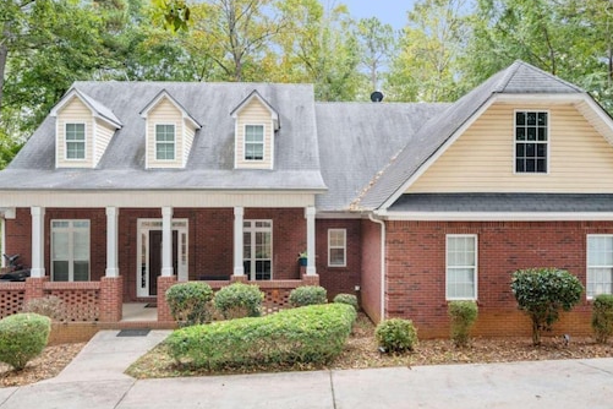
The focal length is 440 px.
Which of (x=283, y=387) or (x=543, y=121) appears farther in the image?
(x=543, y=121)

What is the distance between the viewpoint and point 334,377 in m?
7.52

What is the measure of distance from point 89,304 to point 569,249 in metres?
11.9

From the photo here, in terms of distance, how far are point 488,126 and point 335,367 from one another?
658 cm

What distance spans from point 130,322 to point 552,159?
443 inches

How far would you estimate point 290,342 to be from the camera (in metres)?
8.02

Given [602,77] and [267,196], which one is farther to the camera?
[602,77]

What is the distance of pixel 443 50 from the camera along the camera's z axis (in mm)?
28041

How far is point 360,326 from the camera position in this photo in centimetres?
1155

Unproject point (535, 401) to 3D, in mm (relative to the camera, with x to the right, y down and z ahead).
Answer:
(3344, 2873, 6319)

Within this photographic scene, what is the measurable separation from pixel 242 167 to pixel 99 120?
477cm

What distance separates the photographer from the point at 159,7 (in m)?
5.50

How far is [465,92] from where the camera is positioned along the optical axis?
2095cm

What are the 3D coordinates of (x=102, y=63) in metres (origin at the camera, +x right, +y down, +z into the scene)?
(-10.24, -7.06, 22.52)

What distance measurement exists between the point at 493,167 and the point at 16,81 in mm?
22786

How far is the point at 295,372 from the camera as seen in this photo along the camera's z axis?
784cm

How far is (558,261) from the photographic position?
1012cm

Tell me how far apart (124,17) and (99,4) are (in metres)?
1.29

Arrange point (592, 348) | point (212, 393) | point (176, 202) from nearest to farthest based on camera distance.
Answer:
point (212, 393), point (592, 348), point (176, 202)

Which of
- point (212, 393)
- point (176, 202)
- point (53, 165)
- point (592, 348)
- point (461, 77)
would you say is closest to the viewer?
point (212, 393)

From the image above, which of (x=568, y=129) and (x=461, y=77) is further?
(x=461, y=77)

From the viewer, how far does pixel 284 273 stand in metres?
14.2

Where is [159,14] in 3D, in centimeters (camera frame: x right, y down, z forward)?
(-177, -229, 544)
